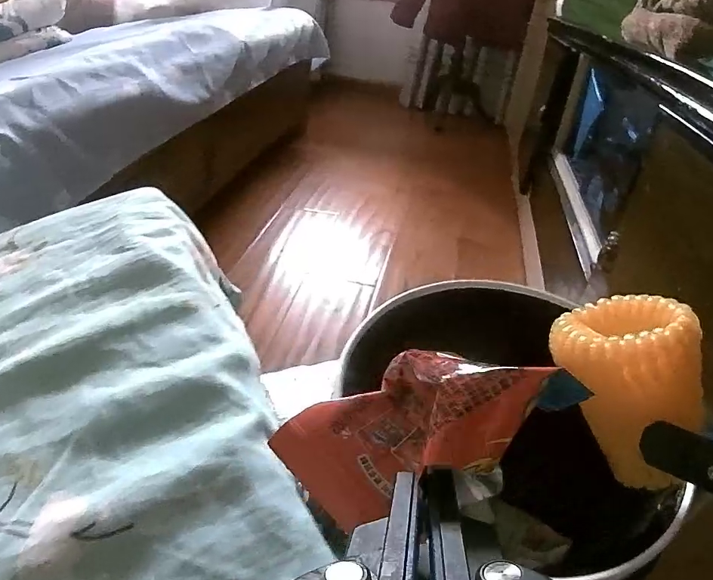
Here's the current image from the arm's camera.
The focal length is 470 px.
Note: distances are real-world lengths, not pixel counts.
Distance (point (130, 33), point (388, 73)):
58.6 inches
viewer distance to point (693, 73):
13.9 inches
point (544, 190) depth (from camera):
40.9 inches
point (388, 73) vs point (293, 94) closest:
Point (293, 94)
camera range to point (130, 33):
48.8 inches
